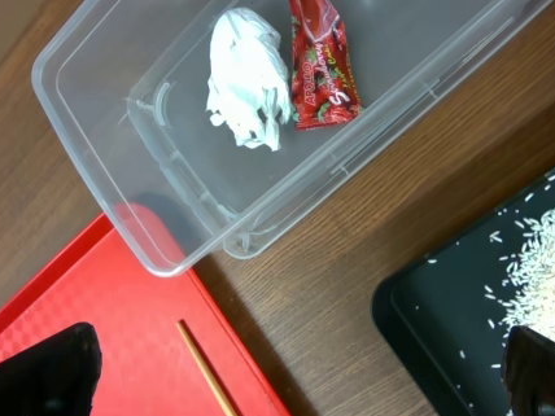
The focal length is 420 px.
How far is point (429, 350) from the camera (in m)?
0.31
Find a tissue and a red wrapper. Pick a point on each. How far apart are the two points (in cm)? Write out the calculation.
Tissue: pixel (247, 82), depth ≈ 32.1 cm
Red wrapper: pixel (318, 49), depth ≈ 31.3 cm
Difference in the image plane ≈ 5.8 cm
Depth difference = 32.1 − 31.3 = 0.8 cm
Total distance = √(difference in the image plane² + depth difference²) = √(5.8² + 0.8²) = 5.9 cm
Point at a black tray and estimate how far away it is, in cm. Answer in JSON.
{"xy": [448, 349], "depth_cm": 30.2}
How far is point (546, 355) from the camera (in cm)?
7.9
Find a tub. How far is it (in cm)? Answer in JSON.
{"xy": [138, 205], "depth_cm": 28.6}
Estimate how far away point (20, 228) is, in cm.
43.0
